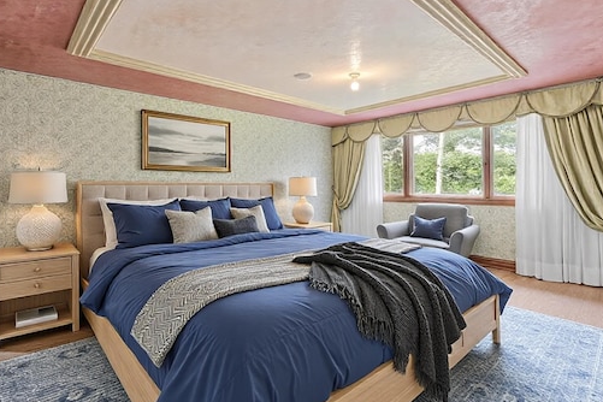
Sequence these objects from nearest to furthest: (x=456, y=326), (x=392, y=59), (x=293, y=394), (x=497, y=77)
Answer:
(x=293, y=394) < (x=456, y=326) < (x=392, y=59) < (x=497, y=77)

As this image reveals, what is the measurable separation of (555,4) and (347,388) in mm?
2518

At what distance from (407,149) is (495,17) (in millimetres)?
3367

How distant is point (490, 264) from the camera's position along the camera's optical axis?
4.93m

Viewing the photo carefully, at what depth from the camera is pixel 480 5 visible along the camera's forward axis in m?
2.27

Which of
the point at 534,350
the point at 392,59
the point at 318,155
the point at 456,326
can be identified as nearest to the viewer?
the point at 456,326

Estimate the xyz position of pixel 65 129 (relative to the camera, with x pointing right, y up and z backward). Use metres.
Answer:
(-2.31, 0.70, -3.29)

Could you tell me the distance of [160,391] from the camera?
4.85ft

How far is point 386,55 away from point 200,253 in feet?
7.45

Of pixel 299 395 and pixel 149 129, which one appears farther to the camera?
pixel 149 129

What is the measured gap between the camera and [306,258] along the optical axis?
220 centimetres

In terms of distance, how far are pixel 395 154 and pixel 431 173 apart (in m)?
0.67

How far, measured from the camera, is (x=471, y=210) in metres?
5.09

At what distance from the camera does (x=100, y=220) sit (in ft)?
10.8

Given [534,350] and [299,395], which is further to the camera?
[534,350]

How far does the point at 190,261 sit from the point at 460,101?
4097 millimetres

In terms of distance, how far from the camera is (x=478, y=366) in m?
2.36

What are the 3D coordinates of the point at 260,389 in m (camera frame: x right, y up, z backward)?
(-0.14, -0.64, -1.21)

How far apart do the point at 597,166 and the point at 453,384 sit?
10.5 feet

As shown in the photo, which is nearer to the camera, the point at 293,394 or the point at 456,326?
the point at 293,394

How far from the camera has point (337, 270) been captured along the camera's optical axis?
1.98 metres

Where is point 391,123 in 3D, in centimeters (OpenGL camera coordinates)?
(136, 120, -556)

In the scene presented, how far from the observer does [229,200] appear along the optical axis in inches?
151
